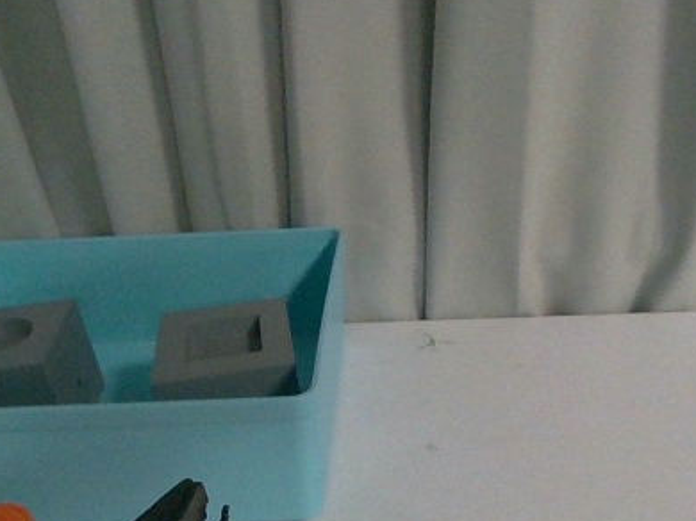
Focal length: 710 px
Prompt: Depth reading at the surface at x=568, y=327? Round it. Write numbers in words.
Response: twenty-five inches

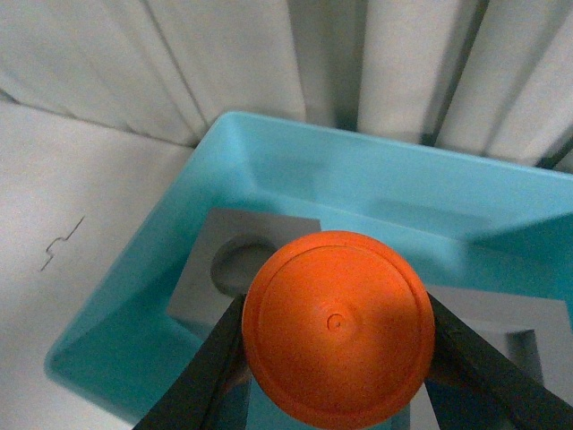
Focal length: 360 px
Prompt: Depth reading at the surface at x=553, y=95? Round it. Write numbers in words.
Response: eight inches

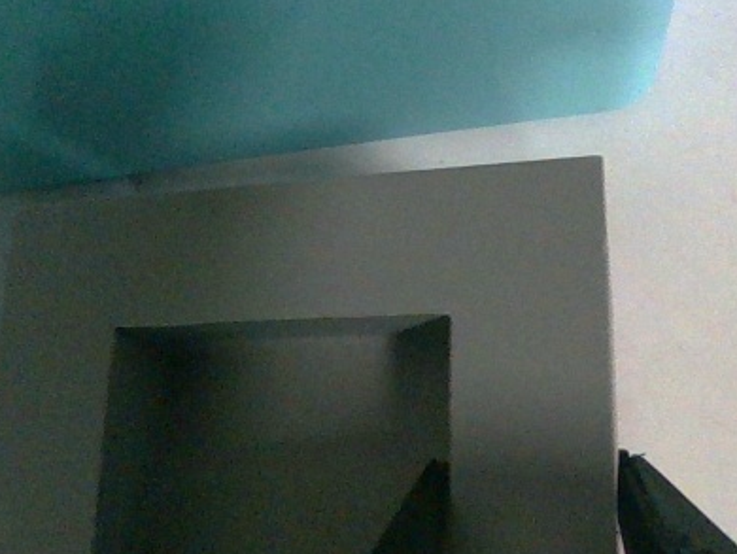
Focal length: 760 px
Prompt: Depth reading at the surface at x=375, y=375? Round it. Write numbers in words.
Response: four inches

